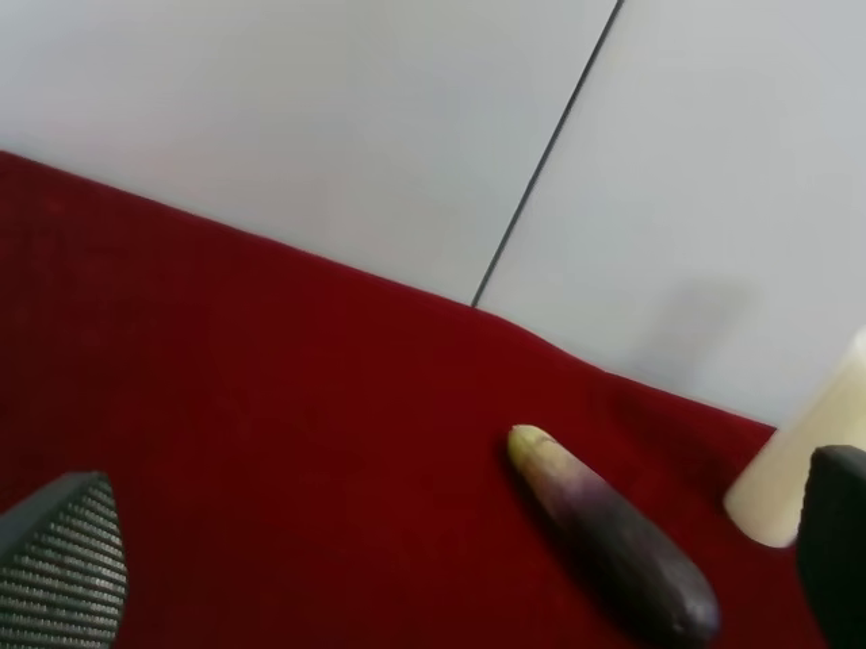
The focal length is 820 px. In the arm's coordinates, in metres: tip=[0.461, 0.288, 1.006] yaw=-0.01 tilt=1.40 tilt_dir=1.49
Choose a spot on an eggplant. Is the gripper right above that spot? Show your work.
Eggplant: at (616, 541)
Spot straight below the gripper: below the image
Error right in the image: about 0.179 m
Error up in the image: about 0.215 m
Image right, in the arm's axes = (cos(yaw), sin(yaw)) = (cos(-0.01), sin(-0.01)) = (1.000, -0.010)
Image up, in the arm's axes = (-sin(yaw), cos(yaw)) = (0.010, 1.000)
Move = error right * image right + error up * image up = 0.179 * (1.000, -0.010) + 0.215 * (0.010, 1.000) = (0.181, 0.213) m
Target = tip + move = (0.461, 0.288) + (0.181, 0.213) = (0.642, 0.501) m
Length of the move = sqrt(0.181^2 + 0.213^2) = 0.280 m
Lined up (within 0.02 m)? 0.280 >= 0.02, so no
